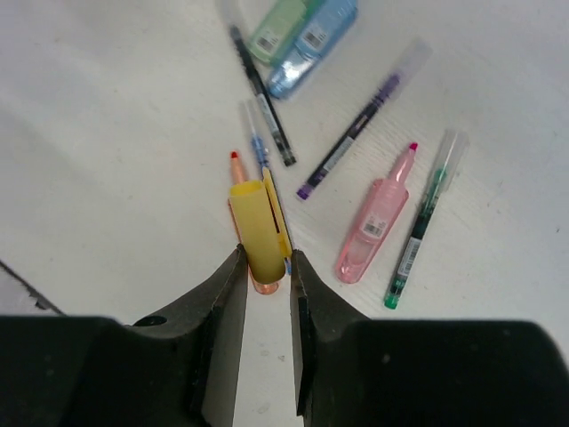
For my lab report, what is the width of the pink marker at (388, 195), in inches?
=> 1 inch
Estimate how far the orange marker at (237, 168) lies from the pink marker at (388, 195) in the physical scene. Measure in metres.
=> 0.12 metres
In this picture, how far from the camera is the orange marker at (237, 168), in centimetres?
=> 27 centimetres
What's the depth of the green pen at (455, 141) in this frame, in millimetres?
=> 253 millimetres
